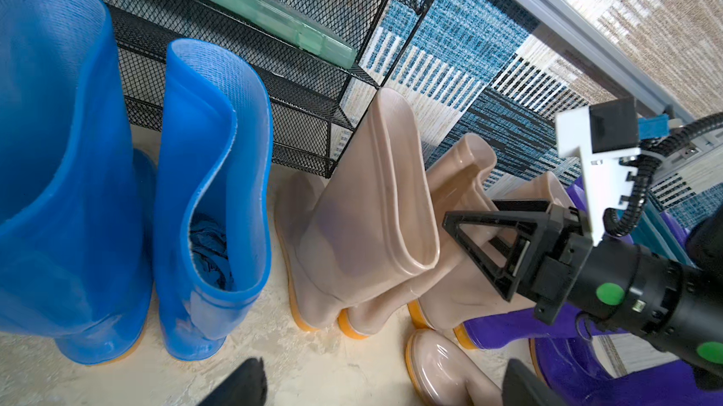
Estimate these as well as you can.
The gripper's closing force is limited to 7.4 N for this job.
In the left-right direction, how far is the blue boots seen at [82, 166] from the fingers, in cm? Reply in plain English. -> Relative to the jaws, the side-to-side position of the blue boots seen at [82, 166] is 13.6cm left.
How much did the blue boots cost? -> I can't tell from the photo how much the blue boots cost.
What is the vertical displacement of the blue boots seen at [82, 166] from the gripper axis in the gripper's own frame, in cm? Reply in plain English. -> Viewed through the wrist-mounted camera, the blue boots seen at [82, 166] are displaced vertically from the gripper's boresight by 4.9cm up.
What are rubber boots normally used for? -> They are worn to keep the feet dry in wet or muddy places.
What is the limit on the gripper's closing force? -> The gripper's closing force is limited to 7.4 N.
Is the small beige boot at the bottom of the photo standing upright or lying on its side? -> lying on its side
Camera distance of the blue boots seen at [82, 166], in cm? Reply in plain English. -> From the viewpoint of this photo, the blue boots seen at [82, 166] are 12.7cm away.
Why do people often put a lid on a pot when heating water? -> A lid keeps the heat in, so the water boils sooner.
